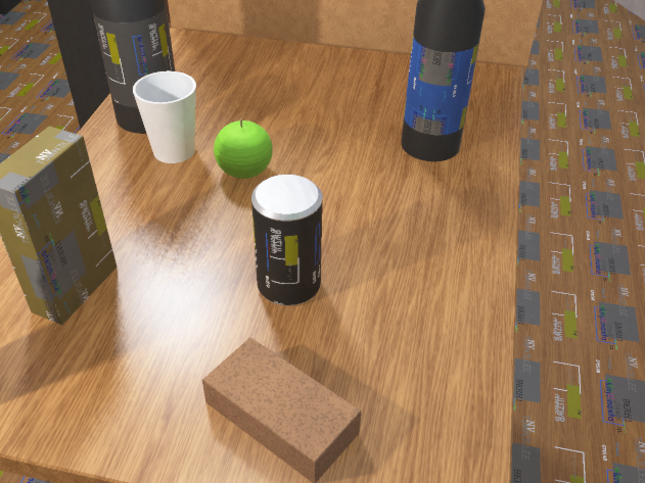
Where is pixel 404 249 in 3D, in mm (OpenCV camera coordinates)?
(90, 9, 785)

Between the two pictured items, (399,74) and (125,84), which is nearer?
(125,84)

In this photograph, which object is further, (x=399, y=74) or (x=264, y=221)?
(x=399, y=74)

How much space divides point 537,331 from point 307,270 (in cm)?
127.9

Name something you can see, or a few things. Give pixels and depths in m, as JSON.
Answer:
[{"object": "cup", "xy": [168, 117], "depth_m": 0.839}, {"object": "can", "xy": [287, 238], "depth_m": 0.653}, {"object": "box", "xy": [282, 408], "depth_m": 0.588}]

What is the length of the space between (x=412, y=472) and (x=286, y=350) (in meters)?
0.17

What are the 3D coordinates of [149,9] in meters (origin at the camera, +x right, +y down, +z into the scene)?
(-0.203, -0.273, 0.840)

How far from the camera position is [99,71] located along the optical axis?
2.02m

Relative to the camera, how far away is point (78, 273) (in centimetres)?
69.4

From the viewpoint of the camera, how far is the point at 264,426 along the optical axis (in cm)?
57.8

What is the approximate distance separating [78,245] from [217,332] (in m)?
0.16

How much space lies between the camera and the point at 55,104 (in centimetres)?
257.1

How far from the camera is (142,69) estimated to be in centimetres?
88.0

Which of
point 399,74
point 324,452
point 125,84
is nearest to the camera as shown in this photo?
point 324,452

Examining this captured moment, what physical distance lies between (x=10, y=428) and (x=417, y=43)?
22.91 inches

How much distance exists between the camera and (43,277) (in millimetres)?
650

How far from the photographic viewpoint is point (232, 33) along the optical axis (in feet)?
3.96

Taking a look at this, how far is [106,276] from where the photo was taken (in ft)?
2.44
